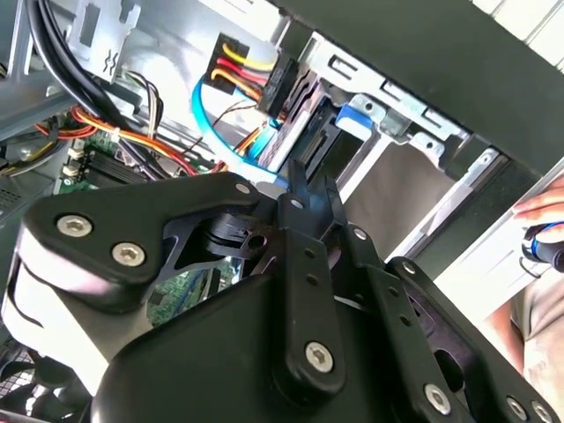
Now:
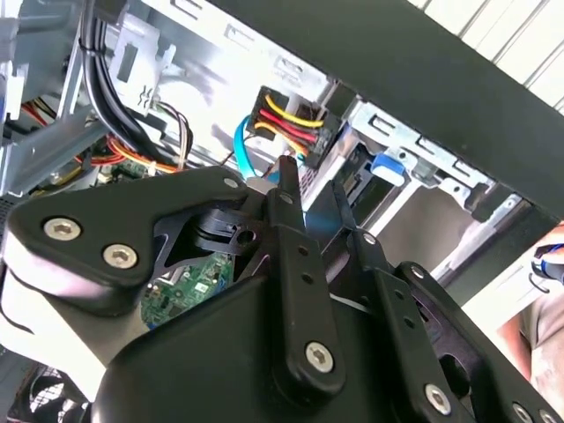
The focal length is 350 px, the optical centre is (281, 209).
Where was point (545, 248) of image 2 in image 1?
[536, 228]
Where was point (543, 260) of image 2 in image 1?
[533, 241]
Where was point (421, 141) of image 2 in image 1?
[386, 86]
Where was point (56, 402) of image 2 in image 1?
[27, 388]
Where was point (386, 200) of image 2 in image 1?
[355, 159]
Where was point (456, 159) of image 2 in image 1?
[426, 108]
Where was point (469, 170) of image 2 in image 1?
[439, 120]
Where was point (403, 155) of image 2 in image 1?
[369, 106]
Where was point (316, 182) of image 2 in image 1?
[282, 143]
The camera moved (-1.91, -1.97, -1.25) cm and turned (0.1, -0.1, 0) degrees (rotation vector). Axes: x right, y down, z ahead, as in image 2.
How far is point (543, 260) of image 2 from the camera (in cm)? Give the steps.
Same point in image 1: (533, 241)
Lens distortion: small
Corrected for the turn = (533, 241) rotated by (-0.1, 0.1, 0) degrees = (534, 242)
Parallax in y = 242 - 260 = -18 px
Pixels from centre = 242 - 209 = 33 px
Depth = (focal length * move down - pixels from centre * move ahead) / parallax = (350 * (-1.97) - 33 * (-1.25)) / (-18) = (-689.5 - (-41.25)) / (-18) = -648.25 / (-18) = 36.0 cm
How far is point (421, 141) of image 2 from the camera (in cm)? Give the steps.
Same point in image 1: (386, 86)
Lens distortion: small
Corrected for the turn = (386, 86) rotated by (-0.1, 0.1, 0) degrees = (387, 87)
Parallax in y = 87 - 141 = -54 px
Pixels from centre = 87 - 209 = -122 px
Depth = (focal length * move down - pixels from centre * move ahead) / parallax = (350 * (-1.97) - (-122) * (-1.25)) / (-54) = (-689.5 - 152.5) / (-54) = -842 / (-54) = 15.6 cm
